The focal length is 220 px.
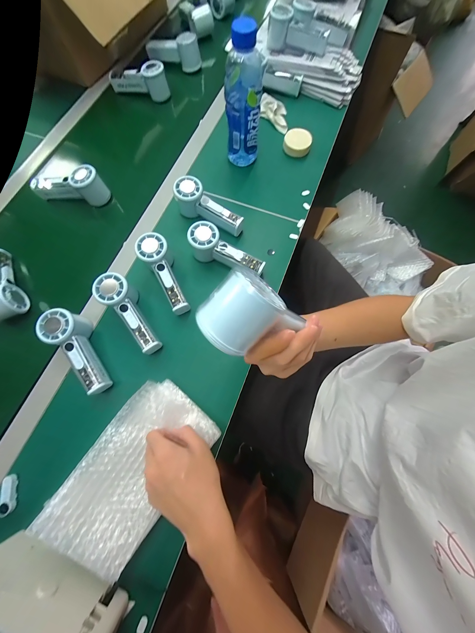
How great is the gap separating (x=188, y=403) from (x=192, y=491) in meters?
0.121

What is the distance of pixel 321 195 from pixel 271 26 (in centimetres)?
100.1

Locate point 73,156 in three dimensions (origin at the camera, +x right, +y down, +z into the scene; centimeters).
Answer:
(-53.3, -52.1, 72.1)

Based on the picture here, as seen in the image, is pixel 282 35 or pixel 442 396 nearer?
pixel 442 396

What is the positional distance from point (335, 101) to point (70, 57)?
2.197 ft

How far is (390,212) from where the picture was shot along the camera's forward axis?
64.28 inches

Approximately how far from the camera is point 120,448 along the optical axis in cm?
31.4

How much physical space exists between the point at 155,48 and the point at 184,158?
287mm

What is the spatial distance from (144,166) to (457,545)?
106.9cm

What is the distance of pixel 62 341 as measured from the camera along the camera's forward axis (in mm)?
360

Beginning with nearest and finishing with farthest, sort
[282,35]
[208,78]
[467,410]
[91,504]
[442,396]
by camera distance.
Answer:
1. [467,410]
2. [442,396]
3. [91,504]
4. [282,35]
5. [208,78]

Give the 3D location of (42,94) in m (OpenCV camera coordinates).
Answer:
(-0.563, -0.643, 0.643)

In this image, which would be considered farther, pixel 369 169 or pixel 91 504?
pixel 369 169

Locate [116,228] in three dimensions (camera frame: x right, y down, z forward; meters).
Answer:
(-0.295, -0.214, 0.541)

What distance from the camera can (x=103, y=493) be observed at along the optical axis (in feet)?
0.979

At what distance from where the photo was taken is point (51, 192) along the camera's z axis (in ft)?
1.588

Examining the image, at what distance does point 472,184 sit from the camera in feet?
4.069

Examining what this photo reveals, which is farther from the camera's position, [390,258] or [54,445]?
[390,258]

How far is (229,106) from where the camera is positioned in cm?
42.1

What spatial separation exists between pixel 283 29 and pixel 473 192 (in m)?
1.437

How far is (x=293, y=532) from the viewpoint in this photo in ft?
2.661

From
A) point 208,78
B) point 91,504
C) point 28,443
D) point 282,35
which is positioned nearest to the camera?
point 91,504

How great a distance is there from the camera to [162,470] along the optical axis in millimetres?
269
